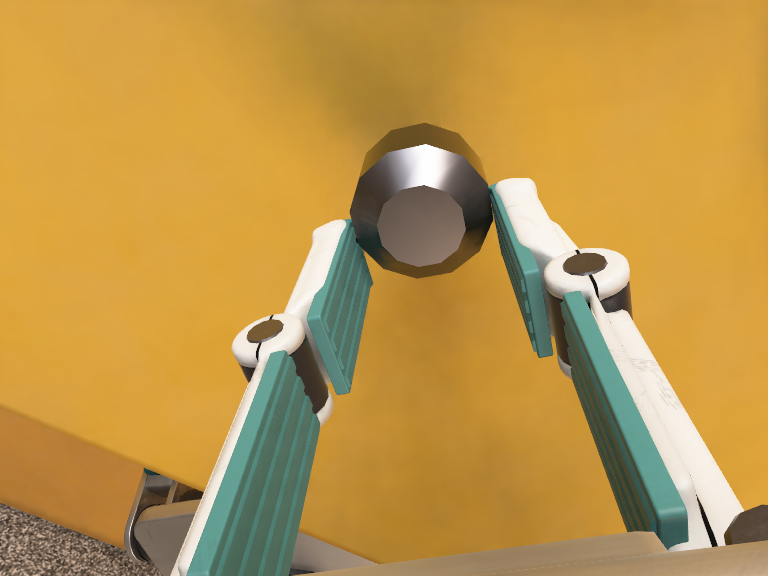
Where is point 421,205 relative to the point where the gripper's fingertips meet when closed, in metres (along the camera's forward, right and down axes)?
(-0.003, -0.002, -0.016)

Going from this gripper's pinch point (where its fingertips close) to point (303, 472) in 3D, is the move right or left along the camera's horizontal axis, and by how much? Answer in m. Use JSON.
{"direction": "left", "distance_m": 0.030}

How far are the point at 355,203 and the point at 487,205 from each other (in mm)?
40

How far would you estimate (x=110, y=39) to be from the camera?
0.214 m

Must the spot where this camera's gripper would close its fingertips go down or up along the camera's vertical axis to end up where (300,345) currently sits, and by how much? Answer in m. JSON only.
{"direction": "down", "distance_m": 0.021}

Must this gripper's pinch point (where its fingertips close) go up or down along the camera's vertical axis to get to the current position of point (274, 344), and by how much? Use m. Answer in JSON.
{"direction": "down", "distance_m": 0.020}

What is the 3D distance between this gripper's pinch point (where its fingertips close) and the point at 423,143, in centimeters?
3.4

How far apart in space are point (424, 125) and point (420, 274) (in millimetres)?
48

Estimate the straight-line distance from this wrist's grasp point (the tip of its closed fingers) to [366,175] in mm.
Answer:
31

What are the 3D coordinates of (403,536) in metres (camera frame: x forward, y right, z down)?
(0.342, 0.011, 0.144)

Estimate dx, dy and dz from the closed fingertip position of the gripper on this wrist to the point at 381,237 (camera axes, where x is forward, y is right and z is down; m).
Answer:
(0.003, -0.014, -0.007)

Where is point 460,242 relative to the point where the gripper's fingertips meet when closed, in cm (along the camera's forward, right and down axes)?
(0.2, 1.0, -0.6)

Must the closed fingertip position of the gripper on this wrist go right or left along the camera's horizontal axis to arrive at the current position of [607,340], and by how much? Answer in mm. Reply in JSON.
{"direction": "right", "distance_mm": 25}

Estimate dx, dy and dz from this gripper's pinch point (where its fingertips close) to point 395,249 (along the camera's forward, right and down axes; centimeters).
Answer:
(0.4, -1.0, -0.4)

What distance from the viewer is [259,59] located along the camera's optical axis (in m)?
0.215

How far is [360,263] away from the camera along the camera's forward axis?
186 mm

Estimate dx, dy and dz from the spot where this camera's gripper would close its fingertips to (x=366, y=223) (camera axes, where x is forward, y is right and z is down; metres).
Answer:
(0.005, -0.018, -0.012)

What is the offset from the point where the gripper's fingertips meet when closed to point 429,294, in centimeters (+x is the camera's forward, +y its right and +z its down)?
(8.8, 0.7, 1.0)

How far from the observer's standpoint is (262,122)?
22.6 centimetres

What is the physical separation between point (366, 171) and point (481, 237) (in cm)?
4.0
